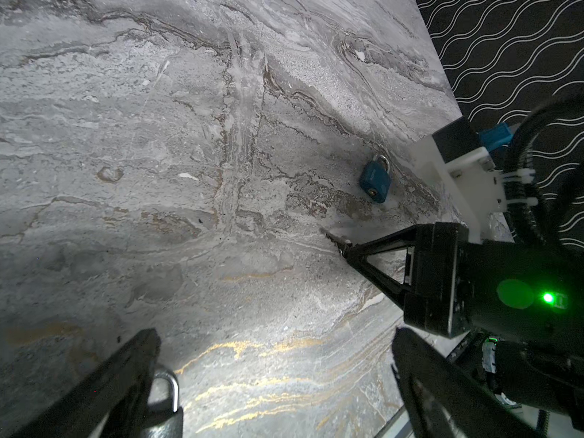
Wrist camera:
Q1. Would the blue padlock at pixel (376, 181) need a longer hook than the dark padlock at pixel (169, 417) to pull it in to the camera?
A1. yes

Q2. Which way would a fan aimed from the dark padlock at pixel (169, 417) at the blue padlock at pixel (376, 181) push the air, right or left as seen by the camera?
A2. right

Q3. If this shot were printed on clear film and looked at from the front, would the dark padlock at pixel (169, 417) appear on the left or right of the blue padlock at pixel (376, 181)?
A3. left

